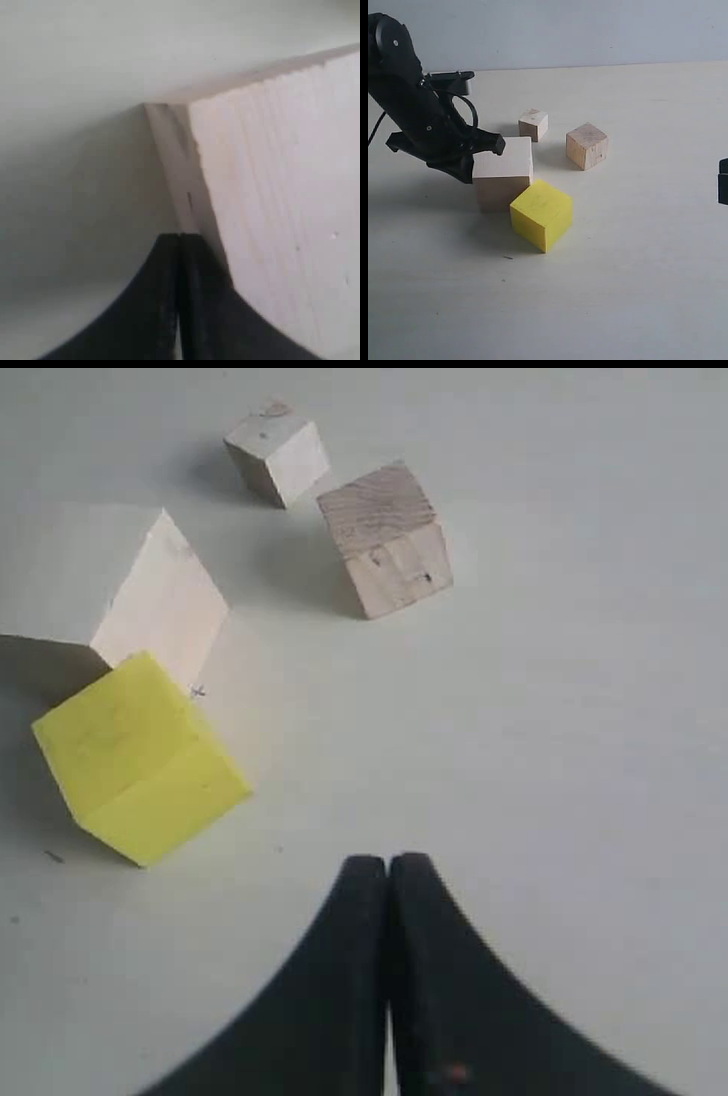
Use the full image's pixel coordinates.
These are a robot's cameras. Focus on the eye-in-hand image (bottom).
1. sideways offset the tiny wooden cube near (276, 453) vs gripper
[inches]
Left: 2.2 in
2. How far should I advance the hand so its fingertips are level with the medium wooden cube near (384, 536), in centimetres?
~25.7 cm
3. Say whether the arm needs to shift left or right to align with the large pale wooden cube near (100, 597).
Left
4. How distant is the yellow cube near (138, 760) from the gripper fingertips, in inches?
~8.3 in
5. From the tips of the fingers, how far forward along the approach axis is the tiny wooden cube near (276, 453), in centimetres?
~34.7 cm
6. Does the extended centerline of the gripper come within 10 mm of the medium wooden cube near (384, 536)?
No
